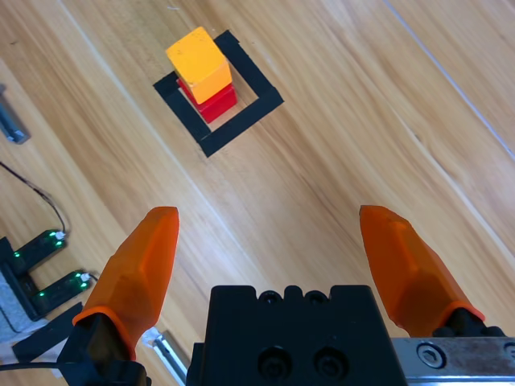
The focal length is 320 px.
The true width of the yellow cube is 3.9 cm.
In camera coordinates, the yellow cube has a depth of 26.1 cm.
